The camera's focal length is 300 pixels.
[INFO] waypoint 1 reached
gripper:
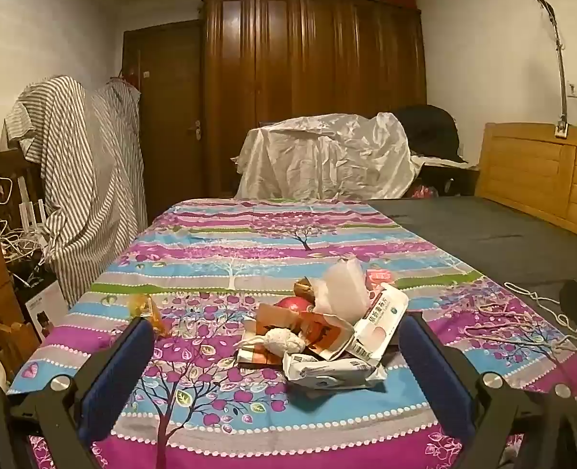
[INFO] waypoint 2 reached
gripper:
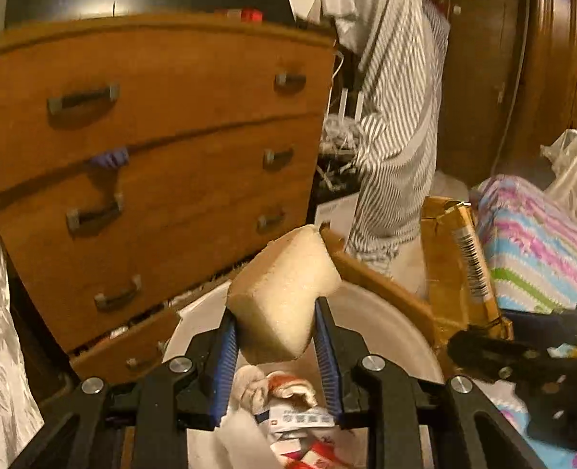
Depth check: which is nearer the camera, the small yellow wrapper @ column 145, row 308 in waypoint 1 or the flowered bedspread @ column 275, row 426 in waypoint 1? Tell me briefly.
The flowered bedspread is in front.
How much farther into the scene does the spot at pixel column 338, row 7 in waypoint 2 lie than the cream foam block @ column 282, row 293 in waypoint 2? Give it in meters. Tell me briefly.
My estimate is 0.93 metres.
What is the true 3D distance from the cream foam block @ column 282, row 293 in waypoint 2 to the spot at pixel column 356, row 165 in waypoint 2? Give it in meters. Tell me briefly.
Estimated: 0.95 metres.
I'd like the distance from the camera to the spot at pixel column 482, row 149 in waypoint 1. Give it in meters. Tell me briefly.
1.61 metres from the camera.
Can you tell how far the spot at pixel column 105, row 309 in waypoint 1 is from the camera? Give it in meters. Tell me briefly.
Roughly 0.48 metres.
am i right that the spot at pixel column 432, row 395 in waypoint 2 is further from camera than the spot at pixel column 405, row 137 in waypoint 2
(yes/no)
No.
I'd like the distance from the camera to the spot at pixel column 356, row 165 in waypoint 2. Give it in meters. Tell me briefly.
I'd say 0.99 metres.
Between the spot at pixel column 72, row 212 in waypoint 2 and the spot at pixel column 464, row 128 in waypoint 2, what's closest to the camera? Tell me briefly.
The spot at pixel column 72, row 212 in waypoint 2, by the look of it.
